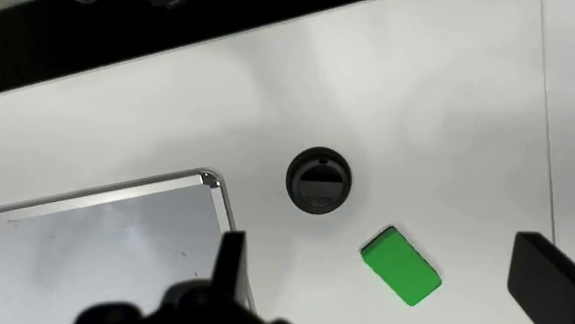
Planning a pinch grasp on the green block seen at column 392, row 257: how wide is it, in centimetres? 5.5
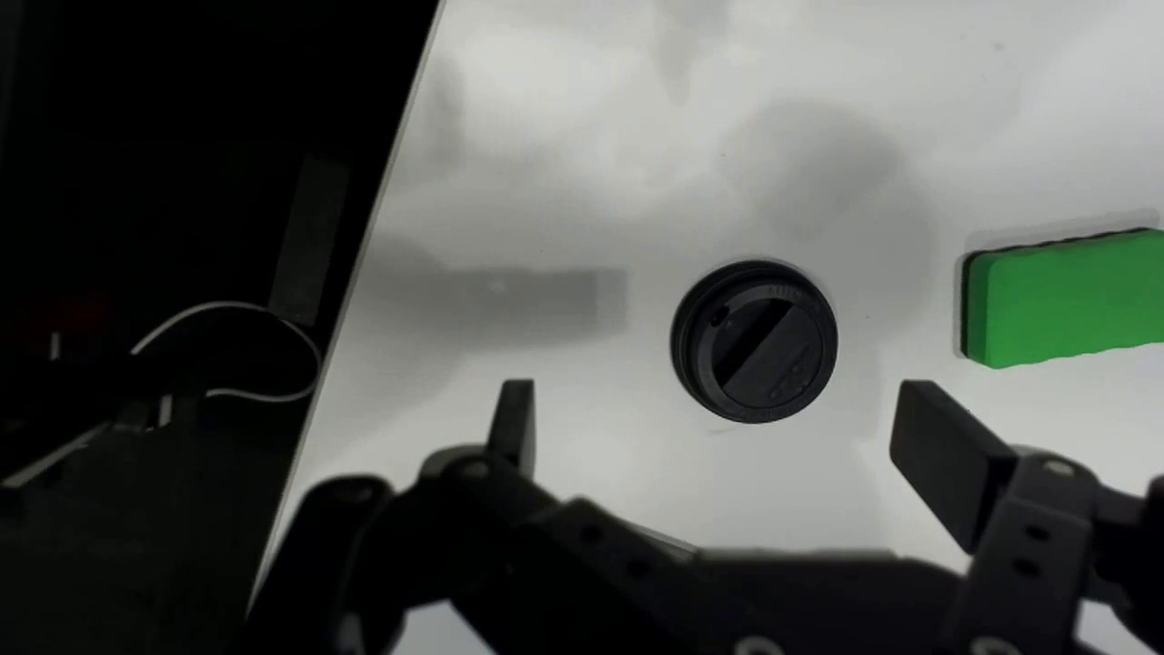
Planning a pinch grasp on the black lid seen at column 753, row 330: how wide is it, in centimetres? 7.5
